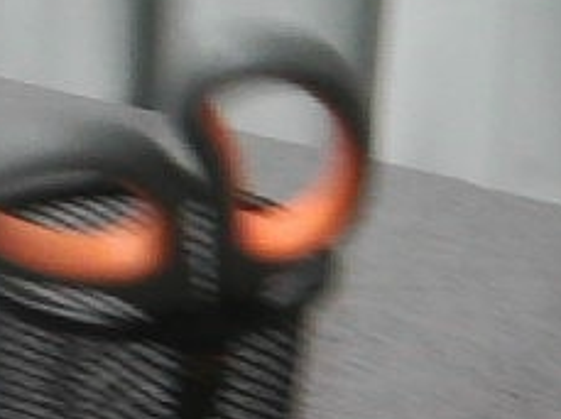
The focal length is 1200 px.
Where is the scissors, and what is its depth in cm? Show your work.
Location: (253, 251)
Endpoints: (64, 283), (366, 121)
Apparent size = √((366 − 64)² + (283 − 121)²) = 343 px
Actual size ≈ 6.4 cm
Depth = focal length × actual size ÷ apparent size = 1200 × 6.4 ÷ 343 = 22.4 cm
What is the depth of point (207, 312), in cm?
24.3
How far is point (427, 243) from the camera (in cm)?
57.1
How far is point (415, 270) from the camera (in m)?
0.54
